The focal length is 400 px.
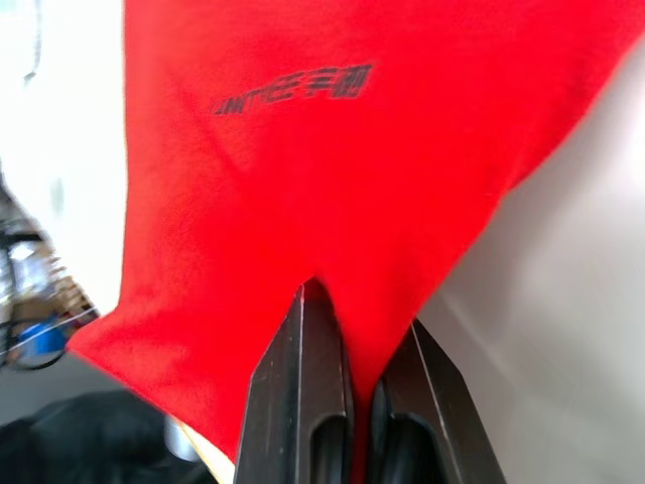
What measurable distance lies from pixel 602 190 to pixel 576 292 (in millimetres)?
21

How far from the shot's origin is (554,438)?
8.5cm

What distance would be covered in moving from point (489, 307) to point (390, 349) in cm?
3.3

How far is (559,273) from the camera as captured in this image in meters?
0.079

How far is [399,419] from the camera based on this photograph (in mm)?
58

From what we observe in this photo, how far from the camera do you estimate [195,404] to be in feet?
0.391

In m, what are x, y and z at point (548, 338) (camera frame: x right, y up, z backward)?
(0.048, -0.021, -0.083)

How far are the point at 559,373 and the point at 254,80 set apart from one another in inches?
4.11

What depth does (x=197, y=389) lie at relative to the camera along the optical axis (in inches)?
4.79

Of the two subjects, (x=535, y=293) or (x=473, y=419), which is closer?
(x=473, y=419)

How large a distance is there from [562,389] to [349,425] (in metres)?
0.054

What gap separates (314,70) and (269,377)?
0.232 feet

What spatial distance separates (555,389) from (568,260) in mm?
29

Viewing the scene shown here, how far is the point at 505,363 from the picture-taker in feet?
0.291

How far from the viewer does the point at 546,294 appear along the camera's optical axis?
8.1 centimetres

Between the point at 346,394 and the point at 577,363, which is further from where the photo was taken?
the point at 577,363

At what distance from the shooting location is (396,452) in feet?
0.194

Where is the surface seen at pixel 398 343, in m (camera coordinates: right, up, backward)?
(0.012, -0.017, -0.066)

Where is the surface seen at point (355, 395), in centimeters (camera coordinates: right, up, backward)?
(0.5, -2.5, -6.3)

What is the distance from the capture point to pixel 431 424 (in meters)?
0.057
